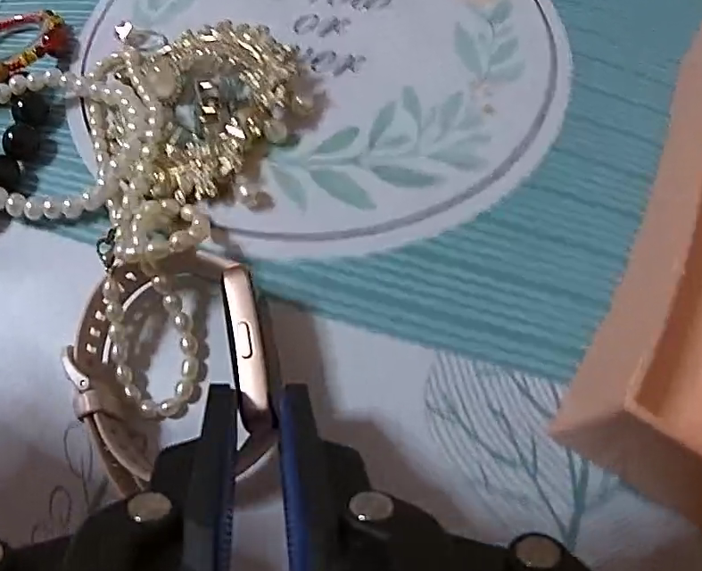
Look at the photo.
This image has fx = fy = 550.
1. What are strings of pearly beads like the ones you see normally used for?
They are normally worn as jewelry, such as bracelets or necklaces.
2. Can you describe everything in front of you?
A tangle of pearly and gold-toned beaded jewelry lies beside a watch with a pale pink strap, with some dark beads and a colorful band at the left edge. They rest on a surface with teal stripes, leafy decorations and a tree drawing. My gripper's dark jaws are at the bottom, and part of a peach-colored box-like object is on the right.
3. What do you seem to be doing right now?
I seem to be reaching for or gripping a watch with my gripper.
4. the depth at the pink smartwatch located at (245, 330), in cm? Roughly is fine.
Depth: 14 cm.
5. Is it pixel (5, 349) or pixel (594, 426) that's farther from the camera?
Pixel (5, 349) is further.
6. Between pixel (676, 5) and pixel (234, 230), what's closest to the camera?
That would be pixel (234, 230).
